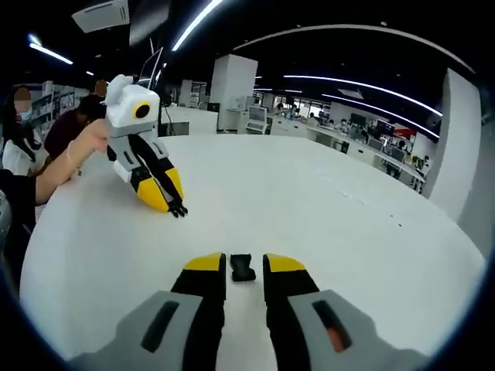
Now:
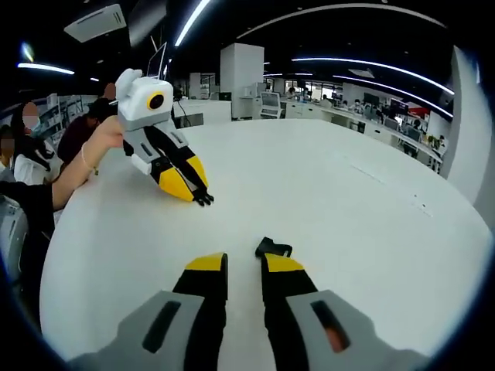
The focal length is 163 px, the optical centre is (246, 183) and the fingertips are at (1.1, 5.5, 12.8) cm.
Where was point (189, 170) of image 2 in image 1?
[166, 181]
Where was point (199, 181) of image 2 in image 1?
[176, 193]
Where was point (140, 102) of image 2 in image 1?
[127, 110]
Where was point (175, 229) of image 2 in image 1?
[151, 237]
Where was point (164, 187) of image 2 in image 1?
[142, 196]
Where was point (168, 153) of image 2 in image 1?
[148, 163]
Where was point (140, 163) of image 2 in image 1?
[121, 170]
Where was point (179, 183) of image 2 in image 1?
[156, 193]
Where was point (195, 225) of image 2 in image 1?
[169, 235]
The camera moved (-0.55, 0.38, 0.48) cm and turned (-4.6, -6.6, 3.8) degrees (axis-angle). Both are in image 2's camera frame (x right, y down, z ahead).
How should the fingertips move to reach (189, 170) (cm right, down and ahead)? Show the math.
Same point in image 1: (166, 181)
Lens distortion: small
With the camera's turn undone = (166, 181) rotated by (4.6, 6.6, -3.8) degrees = (188, 173)
Parallax in y = 173 − 170 = 3 px, too small to triangulate
Estimated depth ≈ 21.7 cm
Right of the camera ≈ -8.1 cm
Down from the camera ≈ -1.9 cm
Offset = (right, down, depth) − fingertips = (-8.1, -1.9, 21.7) − (1.1, 5.5, 12.8) = (-9.2, -7.4, 8.9) cm
Would the fingertips close on that exact spot? no
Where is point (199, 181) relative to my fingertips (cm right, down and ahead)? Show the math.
Same point in image 1: (176, 193)
Lens distortion: small
With the camera's turn undone = (176, 193) rotated by (4.6, 6.6, -3.8) degrees = (198, 184)
Parallax in y = 184 − 181 = 3 px, too small to triangulate
Estimated depth ≈ 21.8 cm
Right of the camera ≈ -6.5 cm
Down from the camera ≈ -0.4 cm
Offset = (right, down, depth) − fingertips = (-6.5, -0.4, 21.8) − (1.1, 5.5, 12.8) = (-7.6, -5.9, 9.0) cm
Would the fingertips close on that exact spot? no
